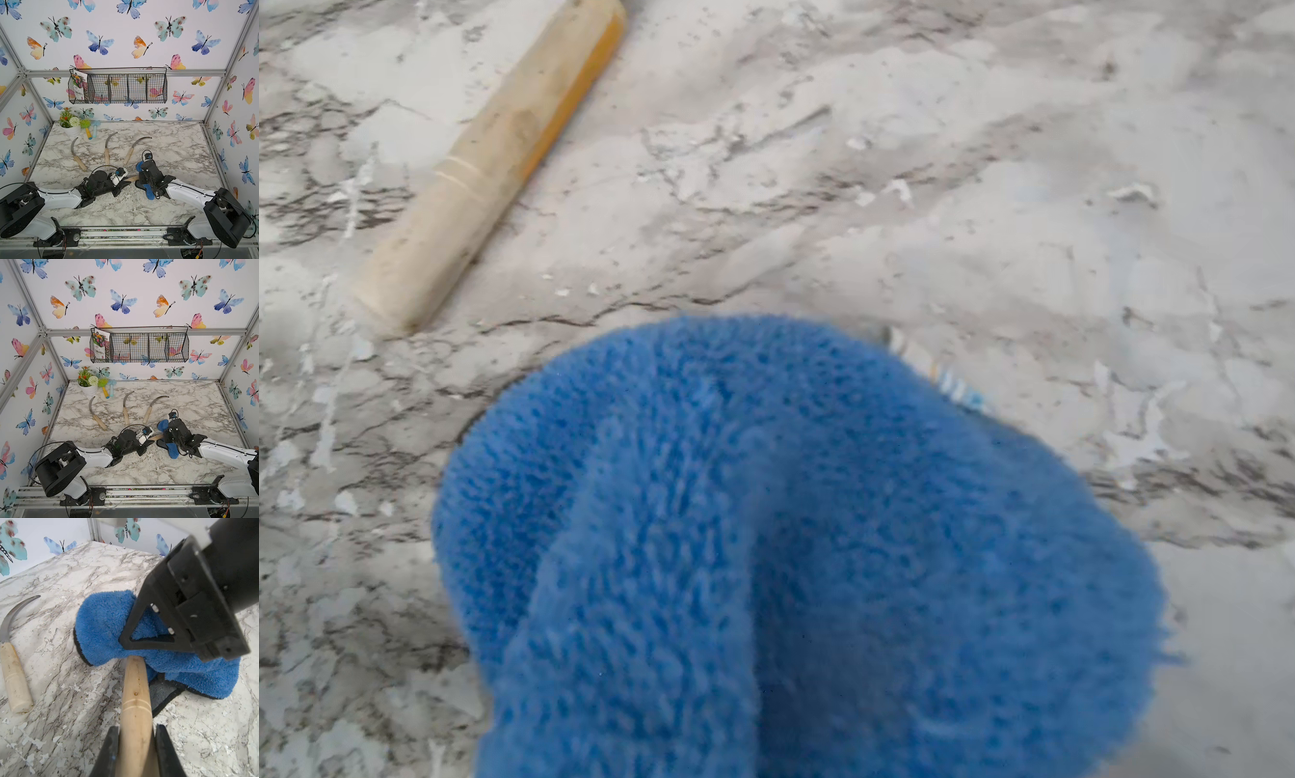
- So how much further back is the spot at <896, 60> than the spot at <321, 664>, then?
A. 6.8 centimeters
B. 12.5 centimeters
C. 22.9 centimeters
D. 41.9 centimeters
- A. 6.8 centimeters
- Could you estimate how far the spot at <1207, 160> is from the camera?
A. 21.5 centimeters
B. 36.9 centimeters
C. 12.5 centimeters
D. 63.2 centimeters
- A. 21.5 centimeters
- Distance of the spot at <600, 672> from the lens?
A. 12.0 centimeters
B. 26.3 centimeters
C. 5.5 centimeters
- C. 5.5 centimeters
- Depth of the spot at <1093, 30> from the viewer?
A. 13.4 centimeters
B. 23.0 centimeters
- B. 23.0 centimeters
